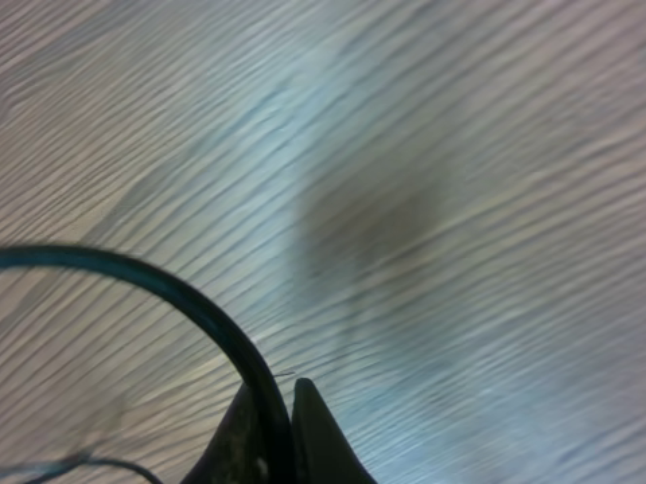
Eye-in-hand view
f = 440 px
What's the depth to the point at column 376, row 296? Answer in a sentence. The point at column 376, row 296 appears at a camera distance of 27 cm.
What's the z-distance of the point at column 483, row 460 from the camera? Answer in a sentence. The z-distance from the camera to the point at column 483, row 460 is 29 cm.
How far off is the point at column 273, row 98 from whoever took this picture? Answer in a sentence. The distance from the camera to the point at column 273, row 98 is 25 cm.
How much more depth does the point at column 191, row 463 have than the point at column 395, row 139? Answer in a sentence. The point at column 191, row 463 sits deeper in the scene than the point at column 395, row 139, by 4 cm.
What's the z-distance of the point at column 625, row 225 from the camera? Answer in a sentence. The distance from the camera to the point at column 625, row 225 is 26 cm.
Let me know the depth of the point at column 140, row 374. Answer in a sentence. In camera coordinates, the point at column 140, row 374 has a depth of 28 cm.
need distance the point at column 376, row 296 to the point at column 140, row 374
Answer in a sentence. Going straight from the point at column 376, row 296 to the point at column 140, row 374 covers 17 cm.
how far the point at column 191, row 463 from the point at column 273, row 98
Answer in a sentence. The vector from the point at column 191, row 463 to the point at column 273, row 98 has a length of 25 cm.
